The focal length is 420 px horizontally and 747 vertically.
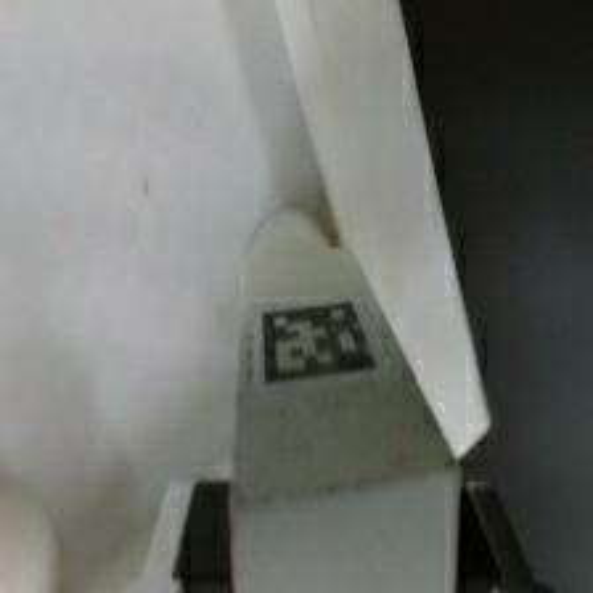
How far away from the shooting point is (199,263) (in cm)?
13.7

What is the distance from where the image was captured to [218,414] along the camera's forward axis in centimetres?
14.6

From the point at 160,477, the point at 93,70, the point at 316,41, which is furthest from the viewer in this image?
the point at 160,477

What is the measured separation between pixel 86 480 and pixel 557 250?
6.84 inches

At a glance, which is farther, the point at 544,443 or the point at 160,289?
the point at 544,443

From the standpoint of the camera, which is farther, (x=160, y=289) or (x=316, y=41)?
(x=160, y=289)

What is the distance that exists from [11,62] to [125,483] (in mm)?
83

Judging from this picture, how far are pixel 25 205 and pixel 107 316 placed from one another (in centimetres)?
3.0

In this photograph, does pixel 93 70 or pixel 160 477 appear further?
pixel 160 477

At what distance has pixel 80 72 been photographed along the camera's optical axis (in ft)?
0.406

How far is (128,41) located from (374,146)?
0.074 m

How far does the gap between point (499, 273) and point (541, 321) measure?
0.021 m

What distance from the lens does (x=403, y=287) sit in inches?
4.63

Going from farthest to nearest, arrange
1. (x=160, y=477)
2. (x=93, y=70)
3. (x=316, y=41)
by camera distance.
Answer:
(x=160, y=477) → (x=93, y=70) → (x=316, y=41)

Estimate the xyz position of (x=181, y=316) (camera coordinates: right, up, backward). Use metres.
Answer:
(-0.040, -0.005, -0.139)

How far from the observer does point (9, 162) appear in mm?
126

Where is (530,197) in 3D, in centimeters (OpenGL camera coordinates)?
(8.0, 1.9, -14.7)

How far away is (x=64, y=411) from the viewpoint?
142mm

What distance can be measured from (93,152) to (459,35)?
0.116 meters

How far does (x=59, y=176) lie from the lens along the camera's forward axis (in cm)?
12.8

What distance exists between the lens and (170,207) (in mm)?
133

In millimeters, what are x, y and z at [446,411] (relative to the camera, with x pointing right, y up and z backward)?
(44, -20, -126)

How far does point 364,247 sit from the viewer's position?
114 mm
